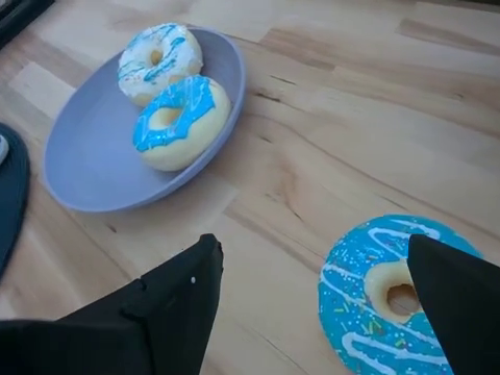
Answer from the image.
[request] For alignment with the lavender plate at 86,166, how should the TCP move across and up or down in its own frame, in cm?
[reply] left: 18.6cm, down: 2.8cm
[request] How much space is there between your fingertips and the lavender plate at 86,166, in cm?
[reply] 26.8cm
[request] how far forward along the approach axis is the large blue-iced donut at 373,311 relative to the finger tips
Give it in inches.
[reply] 1.1in
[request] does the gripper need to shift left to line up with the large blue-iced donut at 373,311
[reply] no
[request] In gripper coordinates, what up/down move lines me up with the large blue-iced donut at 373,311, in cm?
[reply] down: 5.0cm
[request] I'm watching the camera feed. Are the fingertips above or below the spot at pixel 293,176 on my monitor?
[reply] below
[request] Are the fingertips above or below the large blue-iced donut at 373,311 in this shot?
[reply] above
